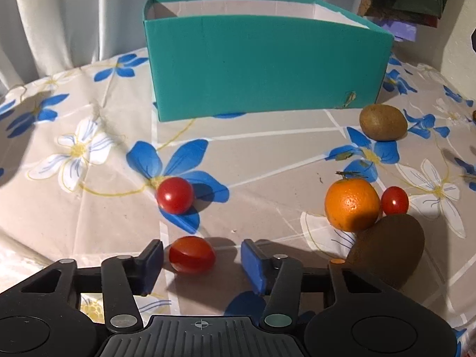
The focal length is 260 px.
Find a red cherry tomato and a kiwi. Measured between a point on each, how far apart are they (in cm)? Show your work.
Red cherry tomato: at (191, 254), depth ≈ 13.7 cm
Kiwi: at (381, 121), depth ≈ 22.1 cm
Difference in the image plane ≈ 22.0 cm
Depth difference = 22.1 − 13.7 = 8.4 cm
Total distance = √(difference in the image plane² + depth difference²) = √(22.0² + 8.4²) = 23.5 cm
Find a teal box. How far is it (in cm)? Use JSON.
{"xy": [224, 52], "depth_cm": 21.9}
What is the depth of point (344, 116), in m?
0.272
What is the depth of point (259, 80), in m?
0.246
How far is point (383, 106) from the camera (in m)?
0.227
